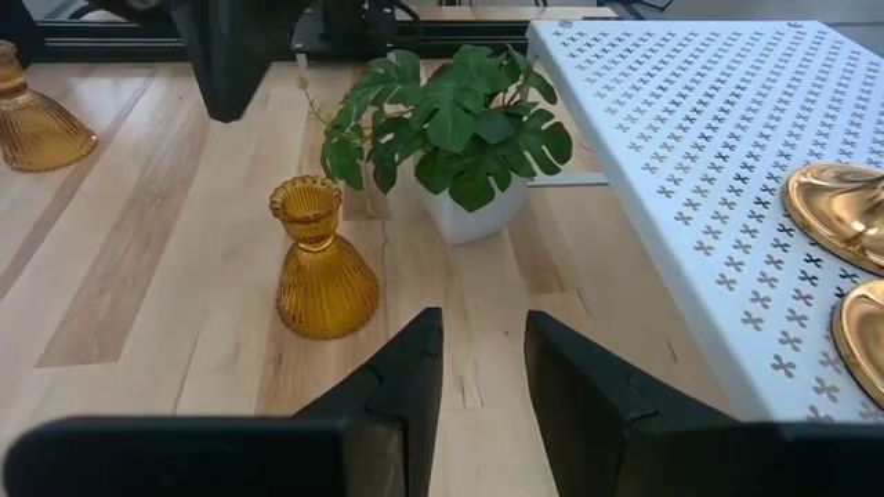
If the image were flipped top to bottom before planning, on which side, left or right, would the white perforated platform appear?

right

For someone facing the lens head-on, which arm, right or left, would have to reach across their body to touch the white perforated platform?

right

